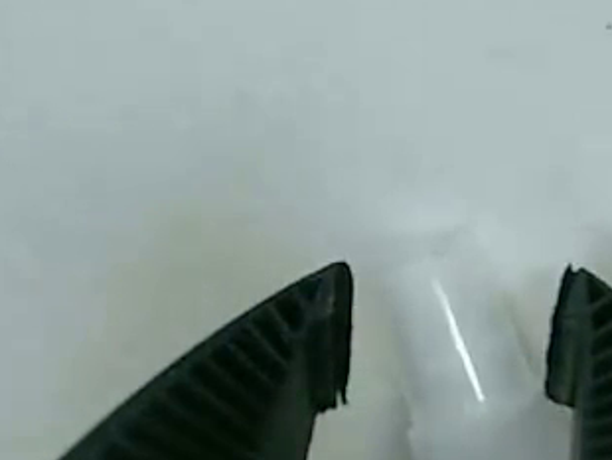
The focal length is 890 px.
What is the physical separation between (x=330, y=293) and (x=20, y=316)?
0.372 ft

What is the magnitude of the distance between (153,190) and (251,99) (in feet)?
0.10

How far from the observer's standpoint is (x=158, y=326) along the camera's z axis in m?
0.20

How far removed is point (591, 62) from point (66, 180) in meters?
0.12

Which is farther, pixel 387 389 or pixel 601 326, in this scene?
pixel 387 389

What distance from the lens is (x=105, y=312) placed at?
21.0 cm

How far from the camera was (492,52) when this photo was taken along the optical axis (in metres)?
0.17

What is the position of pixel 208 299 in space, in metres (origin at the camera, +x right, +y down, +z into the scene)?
(-0.021, 0.015, 0.197)

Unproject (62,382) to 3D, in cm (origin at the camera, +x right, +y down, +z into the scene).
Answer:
(-5.6, 3.5, 21.6)

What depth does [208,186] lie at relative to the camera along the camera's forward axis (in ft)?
0.65

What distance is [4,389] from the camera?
0.736ft

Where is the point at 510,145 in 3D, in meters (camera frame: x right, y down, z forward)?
(0.039, -0.016, 0.166)

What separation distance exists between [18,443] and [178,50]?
0.10 m

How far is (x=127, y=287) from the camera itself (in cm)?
20.7

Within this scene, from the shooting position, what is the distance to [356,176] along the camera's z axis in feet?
0.59

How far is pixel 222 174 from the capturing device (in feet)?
0.64

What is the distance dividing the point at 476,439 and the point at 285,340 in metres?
0.06

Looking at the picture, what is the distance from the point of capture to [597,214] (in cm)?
15.9

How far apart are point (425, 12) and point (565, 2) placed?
1.09 inches

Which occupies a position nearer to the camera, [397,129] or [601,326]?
[601,326]

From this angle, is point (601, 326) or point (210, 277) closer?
point (601, 326)
